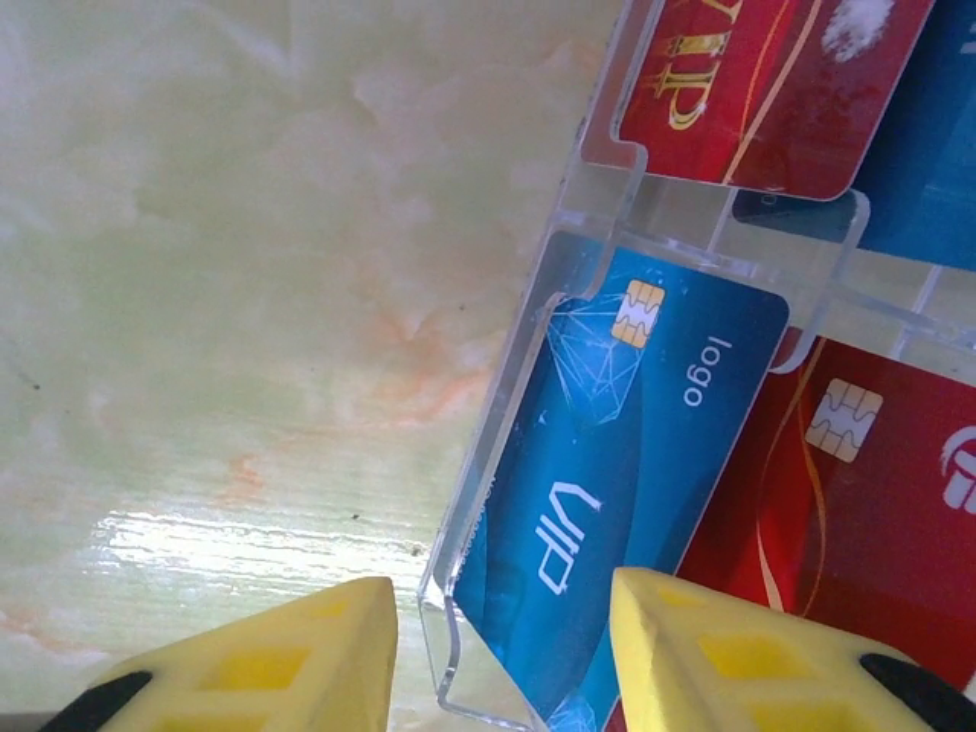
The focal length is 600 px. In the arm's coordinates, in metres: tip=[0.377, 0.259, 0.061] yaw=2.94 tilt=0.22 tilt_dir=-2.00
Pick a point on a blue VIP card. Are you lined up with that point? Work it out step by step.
Blue VIP card: at (610, 502)
Where the gripper would land: (493, 506)
Offset right in the picture ≈ 0.020 m
Offset up in the picture ≈ 0.009 m
Picture right, in the arm's axes = (cos(yaw), sin(yaw)) = (cos(2.94), sin(2.94)) = (-0.980, 0.200)
Picture up, in the arm's axes = (-sin(yaw), cos(yaw)) = (-0.200, -0.980)
Move = offset right × picture right + offset up × picture up = 0.020 × (-0.980, 0.200) + 0.009 × (-0.200, -0.980) = (-0.021, -0.005) m
Target = tip + move = (0.377, 0.259) + (-0.021, -0.005) = (0.356, 0.254) m
Distance to move = √((-0.021)² + (-0.005)²) = 0.022 m
Lined up (within 0.02 m)? 0.022 ≥ 0.02, so no
